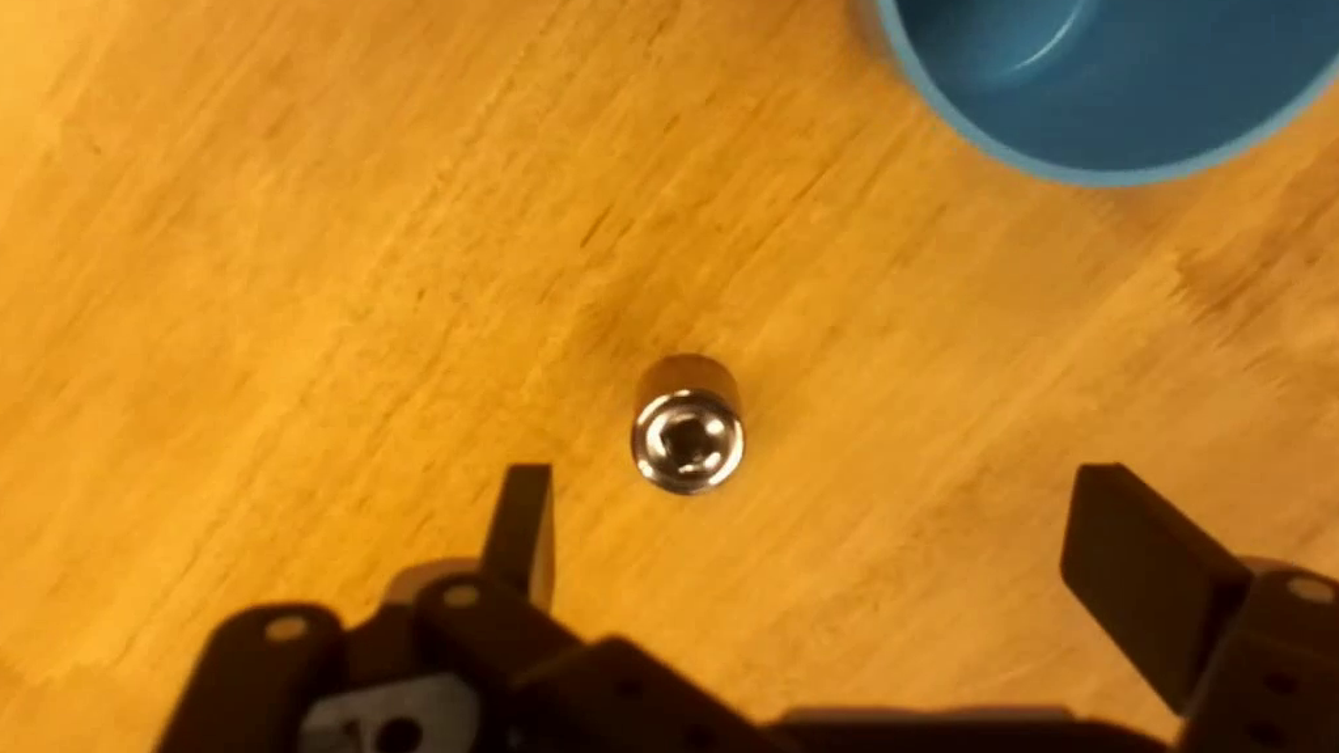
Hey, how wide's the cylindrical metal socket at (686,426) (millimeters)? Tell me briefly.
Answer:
The true width of the cylindrical metal socket at (686,426) is 25mm.
